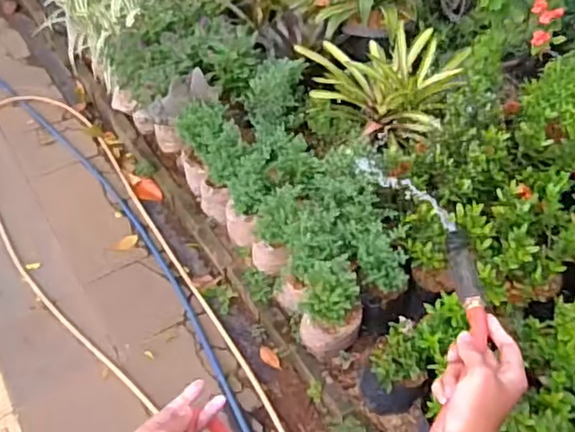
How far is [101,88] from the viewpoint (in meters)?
2.37

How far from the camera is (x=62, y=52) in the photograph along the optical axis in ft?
8.69

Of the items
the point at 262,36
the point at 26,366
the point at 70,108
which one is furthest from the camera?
the point at 70,108

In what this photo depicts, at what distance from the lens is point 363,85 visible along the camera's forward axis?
1.97m

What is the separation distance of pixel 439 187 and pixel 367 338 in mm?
458

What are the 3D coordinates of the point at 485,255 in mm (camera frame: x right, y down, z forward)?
(497, 100, 1498)

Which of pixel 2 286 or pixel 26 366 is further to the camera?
pixel 2 286

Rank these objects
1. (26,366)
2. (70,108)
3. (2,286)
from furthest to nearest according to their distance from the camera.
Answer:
(70,108) > (2,286) > (26,366)

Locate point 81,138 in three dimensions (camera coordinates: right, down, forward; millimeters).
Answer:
(-796, -299, 2304)

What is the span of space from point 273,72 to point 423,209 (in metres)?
0.73

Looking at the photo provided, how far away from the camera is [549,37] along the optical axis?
139.8 cm

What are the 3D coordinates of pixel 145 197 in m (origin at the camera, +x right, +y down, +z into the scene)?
(-0.499, -0.064, 2.087)

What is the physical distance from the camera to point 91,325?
1.73 m

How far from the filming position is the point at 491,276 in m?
1.45

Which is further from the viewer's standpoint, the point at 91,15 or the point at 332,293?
the point at 91,15

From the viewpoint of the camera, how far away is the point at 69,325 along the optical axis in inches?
67.41

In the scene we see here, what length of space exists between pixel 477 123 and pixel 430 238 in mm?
361

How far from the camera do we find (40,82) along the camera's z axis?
2.55 metres

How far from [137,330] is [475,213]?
98.9 centimetres

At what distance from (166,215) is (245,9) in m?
0.89

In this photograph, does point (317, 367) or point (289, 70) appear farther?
point (289, 70)

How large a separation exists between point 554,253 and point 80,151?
5.477ft

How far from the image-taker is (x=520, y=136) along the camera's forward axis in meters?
1.67
